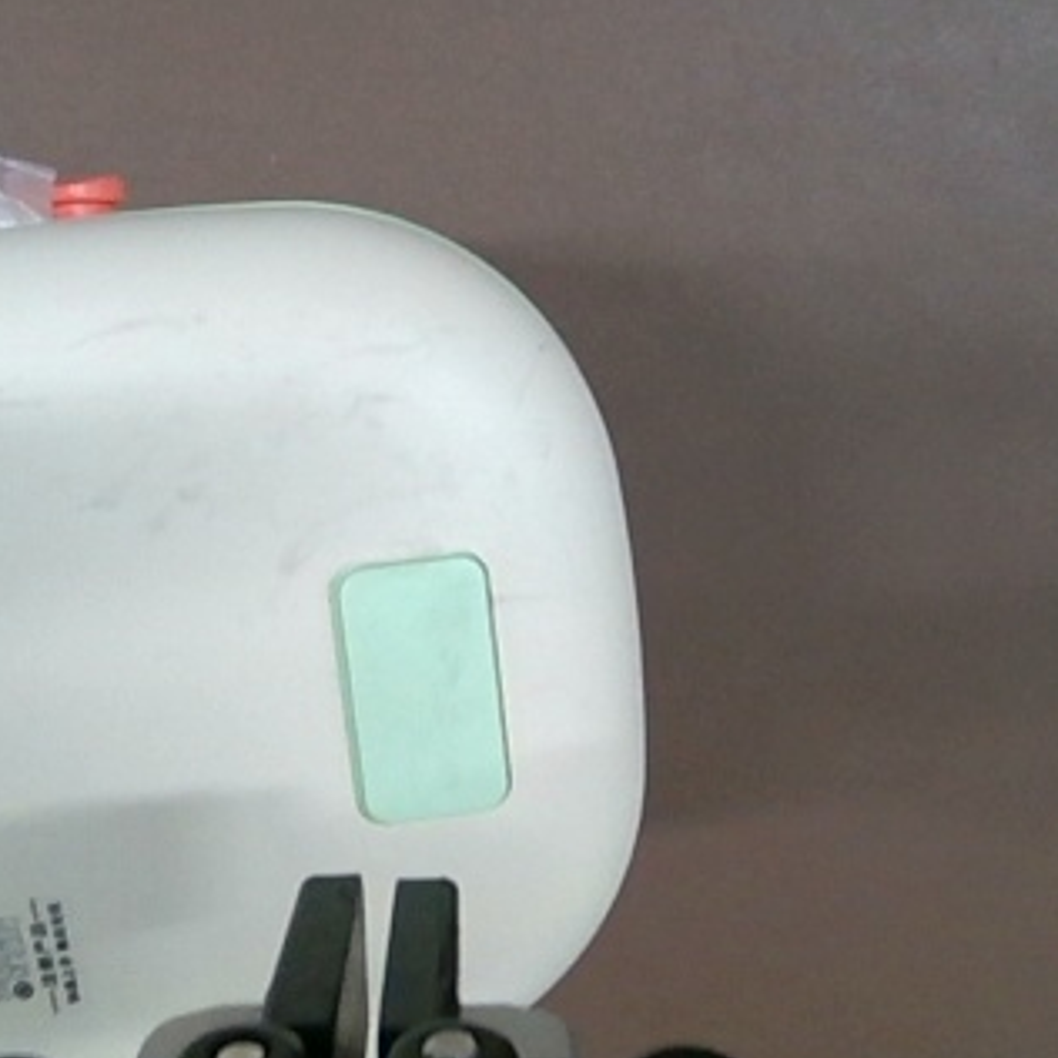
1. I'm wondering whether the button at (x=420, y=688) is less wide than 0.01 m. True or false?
False.
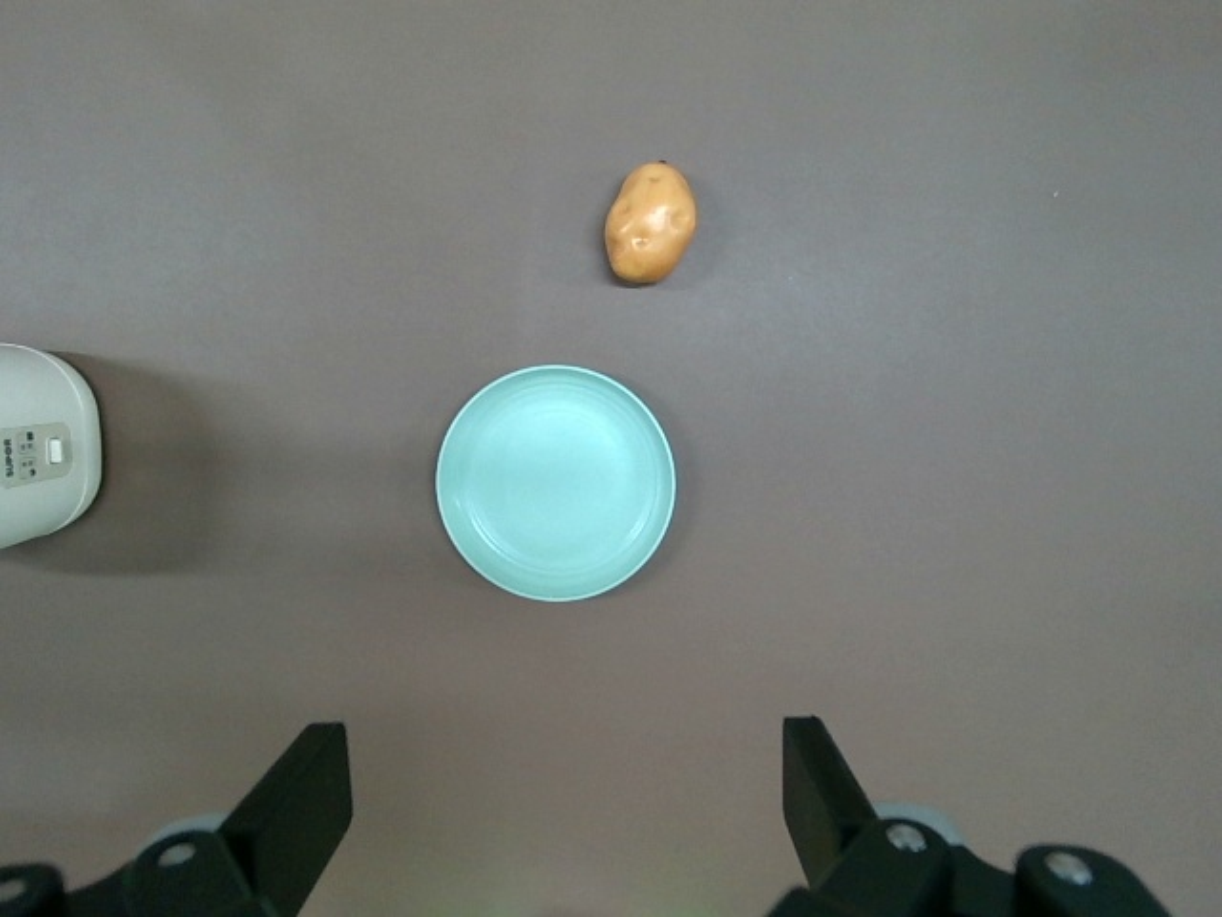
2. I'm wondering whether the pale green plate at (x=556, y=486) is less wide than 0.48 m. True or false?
True.
